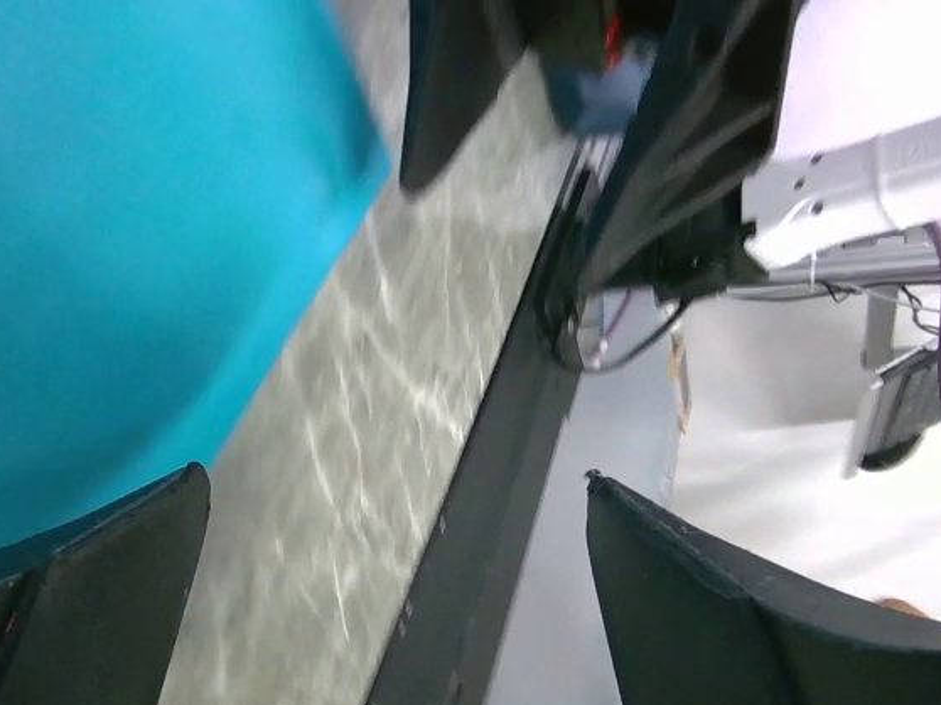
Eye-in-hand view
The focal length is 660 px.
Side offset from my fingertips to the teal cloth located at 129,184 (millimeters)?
84 millimeters to the left
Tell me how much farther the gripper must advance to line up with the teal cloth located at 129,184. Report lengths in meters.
About 0.097 meters
